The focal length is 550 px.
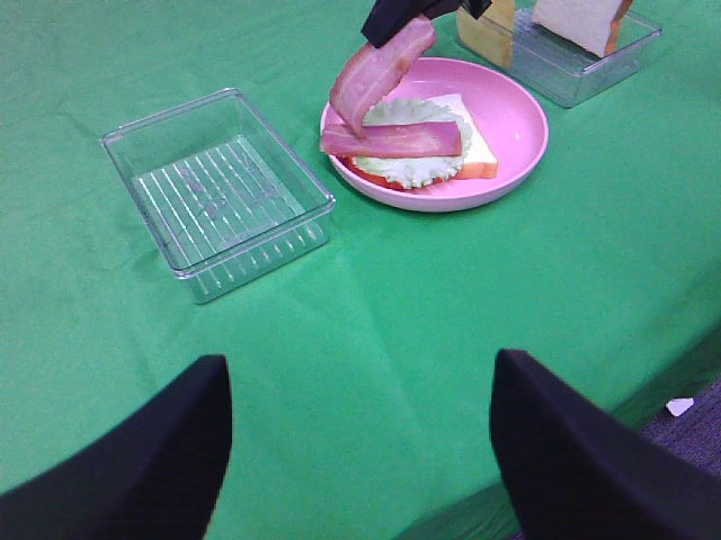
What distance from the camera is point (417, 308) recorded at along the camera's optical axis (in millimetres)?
425

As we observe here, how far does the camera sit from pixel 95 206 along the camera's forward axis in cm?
50.6

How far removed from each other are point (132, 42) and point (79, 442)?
51.0 cm

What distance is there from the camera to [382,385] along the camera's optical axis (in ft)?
1.263

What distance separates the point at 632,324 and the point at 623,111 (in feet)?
0.861

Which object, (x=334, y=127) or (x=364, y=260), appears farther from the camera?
(x=334, y=127)

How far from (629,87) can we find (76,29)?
669mm

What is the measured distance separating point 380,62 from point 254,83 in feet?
0.752

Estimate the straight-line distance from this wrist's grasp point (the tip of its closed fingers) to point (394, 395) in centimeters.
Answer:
27.0

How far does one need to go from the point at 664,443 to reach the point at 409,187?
0.976 metres

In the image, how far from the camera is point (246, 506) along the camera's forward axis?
337mm

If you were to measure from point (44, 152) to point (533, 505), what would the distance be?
590 mm

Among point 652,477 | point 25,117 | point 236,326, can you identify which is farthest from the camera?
point 25,117

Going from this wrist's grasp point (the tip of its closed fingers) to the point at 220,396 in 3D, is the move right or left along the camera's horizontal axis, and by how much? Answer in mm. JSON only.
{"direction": "left", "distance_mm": 27}

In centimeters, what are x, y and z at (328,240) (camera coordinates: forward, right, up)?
(46.8, -2.5, 0.4)

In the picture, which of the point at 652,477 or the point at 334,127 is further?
the point at 334,127

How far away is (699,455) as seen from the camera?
44.08 inches

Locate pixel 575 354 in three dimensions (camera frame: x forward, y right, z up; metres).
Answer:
(0.397, 0.154, -0.078)

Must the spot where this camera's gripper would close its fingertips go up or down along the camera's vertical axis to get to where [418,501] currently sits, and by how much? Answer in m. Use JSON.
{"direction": "down", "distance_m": 0.123}

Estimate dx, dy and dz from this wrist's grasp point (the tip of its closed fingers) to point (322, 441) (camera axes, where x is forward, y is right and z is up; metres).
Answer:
(0.240, -0.023, -0.095)

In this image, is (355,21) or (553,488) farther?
(355,21)

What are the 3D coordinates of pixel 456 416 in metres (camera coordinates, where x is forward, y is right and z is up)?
(0.370, 0.065, -0.114)

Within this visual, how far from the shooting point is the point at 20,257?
1.539 feet

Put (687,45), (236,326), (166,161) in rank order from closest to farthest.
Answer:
1. (236,326)
2. (166,161)
3. (687,45)

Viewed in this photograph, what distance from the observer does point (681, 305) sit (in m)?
0.423

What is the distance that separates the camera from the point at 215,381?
0.106m

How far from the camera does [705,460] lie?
111.2 cm
